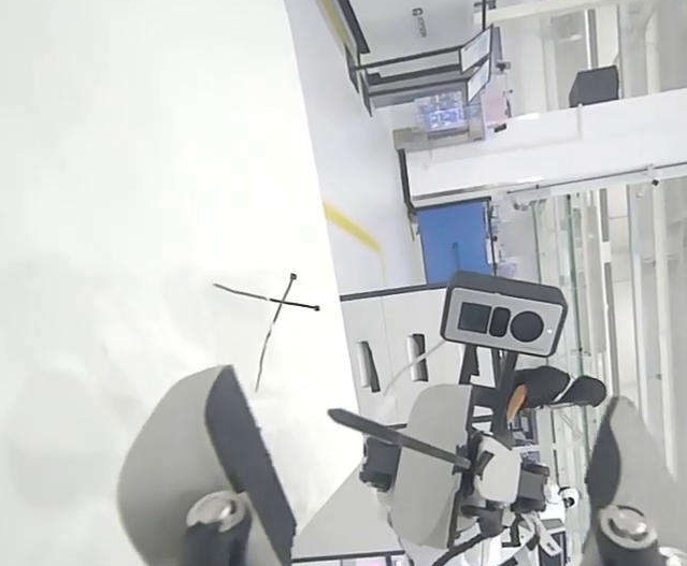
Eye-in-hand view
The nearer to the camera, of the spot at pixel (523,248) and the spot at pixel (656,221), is the spot at pixel (656,221).
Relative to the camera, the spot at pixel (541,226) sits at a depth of 4.60 meters.
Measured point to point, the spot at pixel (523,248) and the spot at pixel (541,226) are 0.27 meters apart.
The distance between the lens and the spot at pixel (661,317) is 4.02 meters.
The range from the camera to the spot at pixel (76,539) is 0.22 meters.
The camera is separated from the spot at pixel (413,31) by 3.69 meters.
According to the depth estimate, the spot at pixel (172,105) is 0.40 meters from the camera.
